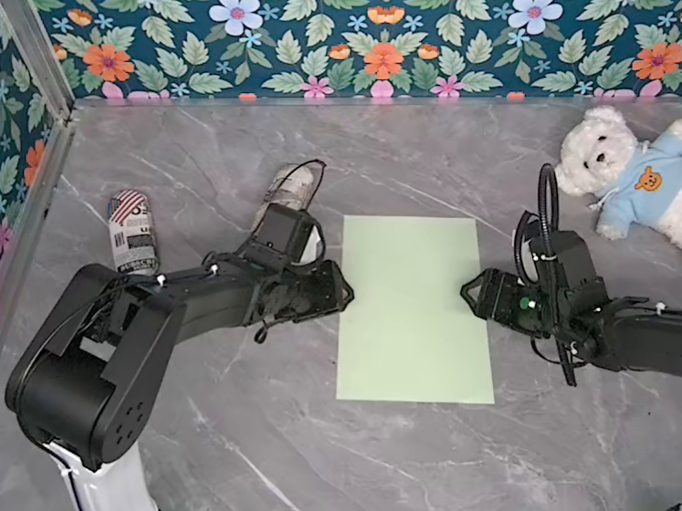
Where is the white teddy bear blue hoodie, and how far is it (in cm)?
(631, 179), 102.5 cm
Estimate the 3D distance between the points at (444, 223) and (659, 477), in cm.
44.5
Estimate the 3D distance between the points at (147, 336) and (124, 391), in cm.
4.1
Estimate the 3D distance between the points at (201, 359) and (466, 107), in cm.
64.8
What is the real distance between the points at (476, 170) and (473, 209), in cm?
9.2
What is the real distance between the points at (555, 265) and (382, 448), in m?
0.326
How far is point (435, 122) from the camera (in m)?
1.207
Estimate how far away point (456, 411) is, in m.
0.876
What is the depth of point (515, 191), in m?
1.112
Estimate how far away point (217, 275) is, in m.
0.654
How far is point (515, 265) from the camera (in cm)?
81.6
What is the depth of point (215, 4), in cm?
110.4
